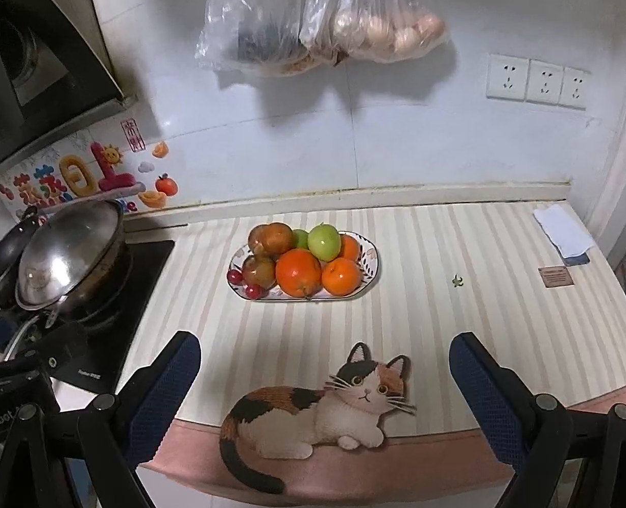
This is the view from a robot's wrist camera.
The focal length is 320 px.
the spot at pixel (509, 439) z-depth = 0.065m
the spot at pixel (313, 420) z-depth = 0.398m
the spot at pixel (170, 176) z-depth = 0.671m
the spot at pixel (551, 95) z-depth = 0.439m
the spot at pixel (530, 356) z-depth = 0.390m
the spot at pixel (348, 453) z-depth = 0.357m
